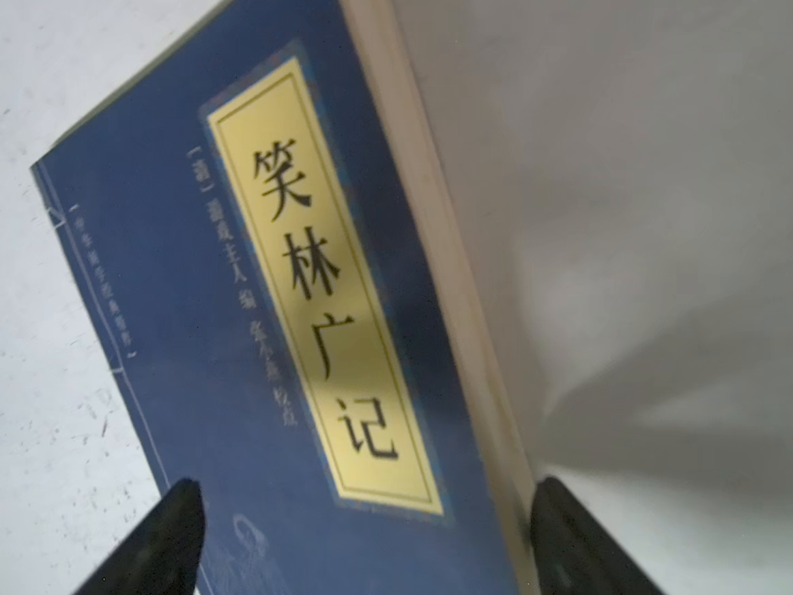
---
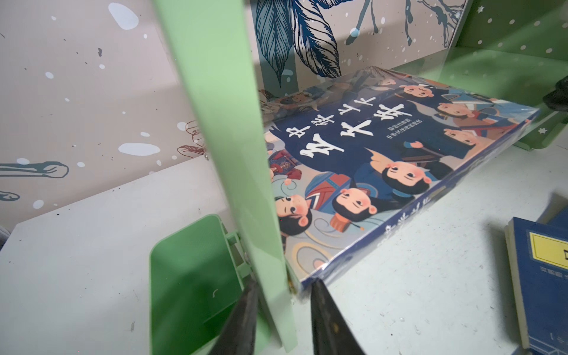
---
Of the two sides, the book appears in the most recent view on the right.
